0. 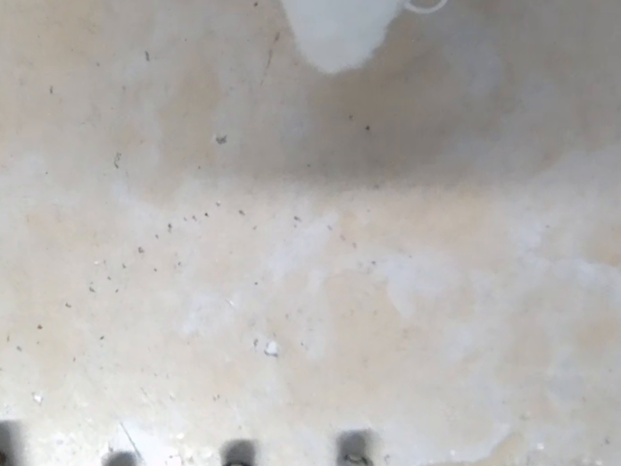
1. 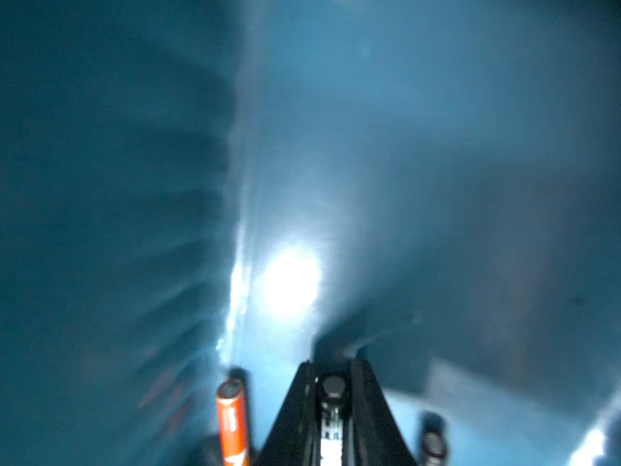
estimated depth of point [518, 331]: 76mm.
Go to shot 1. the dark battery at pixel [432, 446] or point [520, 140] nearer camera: Point [520, 140].
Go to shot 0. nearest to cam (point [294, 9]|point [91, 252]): Point [294, 9].
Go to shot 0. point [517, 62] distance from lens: 172mm.
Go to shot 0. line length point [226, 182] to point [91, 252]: 41mm.
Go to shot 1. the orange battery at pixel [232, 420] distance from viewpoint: 97mm.
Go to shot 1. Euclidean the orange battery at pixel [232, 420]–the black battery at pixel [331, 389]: 41mm.
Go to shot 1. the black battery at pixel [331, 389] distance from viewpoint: 84mm.
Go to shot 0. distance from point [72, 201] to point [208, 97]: 46mm.
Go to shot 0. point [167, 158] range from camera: 158mm.
